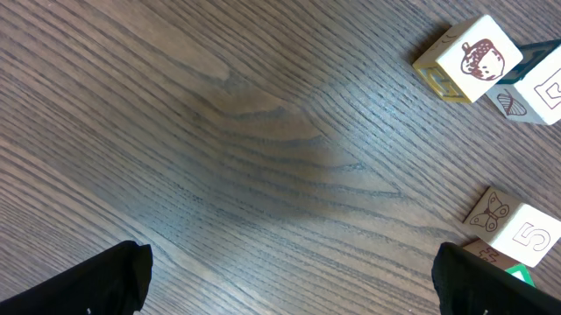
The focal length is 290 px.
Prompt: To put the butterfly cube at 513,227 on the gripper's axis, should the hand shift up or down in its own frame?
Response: down

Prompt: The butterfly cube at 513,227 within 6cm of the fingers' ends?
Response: no

